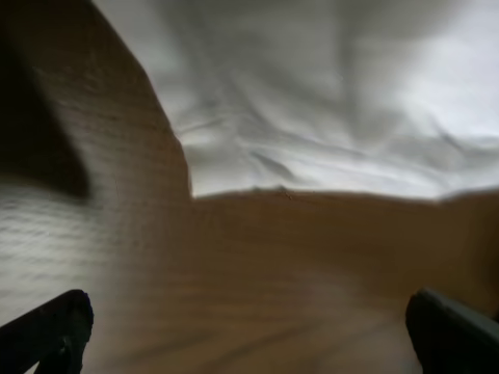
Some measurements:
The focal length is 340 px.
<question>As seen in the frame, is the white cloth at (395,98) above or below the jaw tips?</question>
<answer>above</answer>
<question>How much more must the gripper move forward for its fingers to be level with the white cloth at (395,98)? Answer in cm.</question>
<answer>approx. 7.7 centimeters</answer>
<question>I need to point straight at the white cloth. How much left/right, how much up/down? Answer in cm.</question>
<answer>right by 6.3 centimeters / up by 4.3 centimeters</answer>
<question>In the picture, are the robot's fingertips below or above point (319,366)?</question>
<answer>above</answer>
